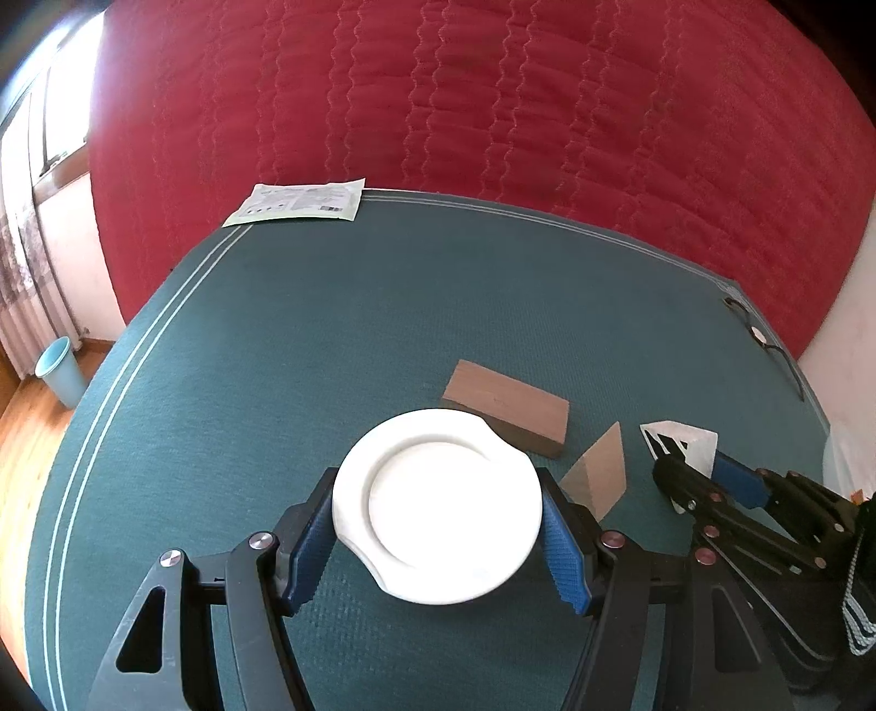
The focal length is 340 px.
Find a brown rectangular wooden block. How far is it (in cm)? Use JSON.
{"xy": [507, 408], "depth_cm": 15.2}
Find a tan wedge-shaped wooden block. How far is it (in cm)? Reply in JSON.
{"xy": [599, 471], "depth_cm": 12.8}
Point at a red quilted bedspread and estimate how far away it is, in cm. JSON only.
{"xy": [493, 99], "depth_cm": 28.8}
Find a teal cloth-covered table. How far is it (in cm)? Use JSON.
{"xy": [339, 328], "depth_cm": 19.2}
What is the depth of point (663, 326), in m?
0.255
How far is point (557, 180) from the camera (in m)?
0.360
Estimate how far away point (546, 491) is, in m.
0.100
